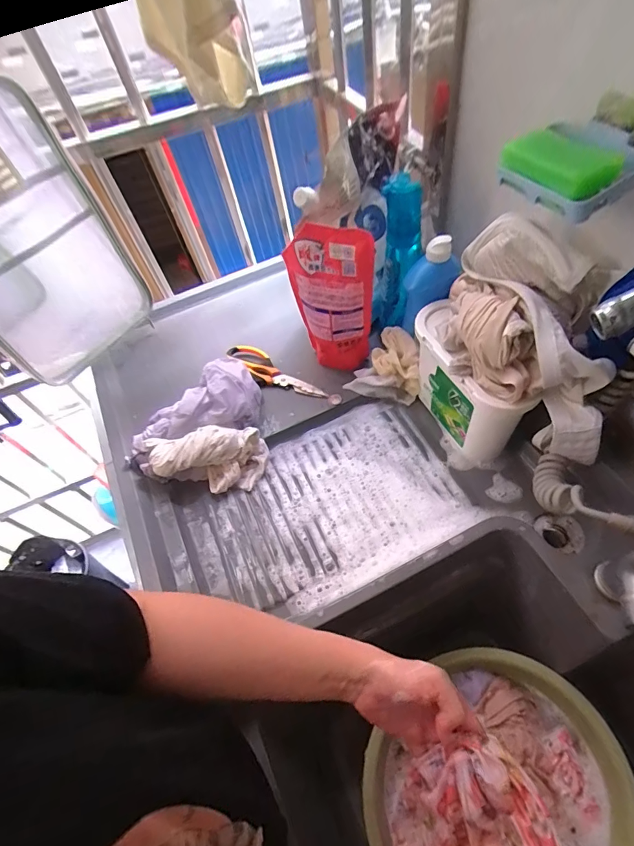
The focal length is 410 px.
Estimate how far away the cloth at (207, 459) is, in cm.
59.5
